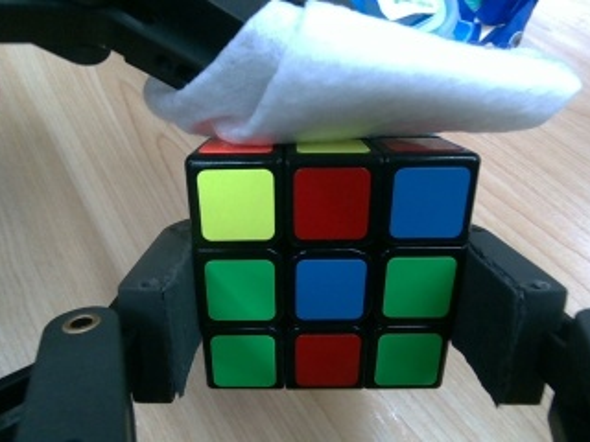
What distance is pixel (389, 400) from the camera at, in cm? 14.0 centimeters
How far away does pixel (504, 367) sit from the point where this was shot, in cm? 6.7 centimeters
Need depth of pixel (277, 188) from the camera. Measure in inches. 2.9 inches
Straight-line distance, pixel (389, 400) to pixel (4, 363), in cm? 13.5 centimeters
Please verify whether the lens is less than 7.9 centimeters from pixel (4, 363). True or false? false
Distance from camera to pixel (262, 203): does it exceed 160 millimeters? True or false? false
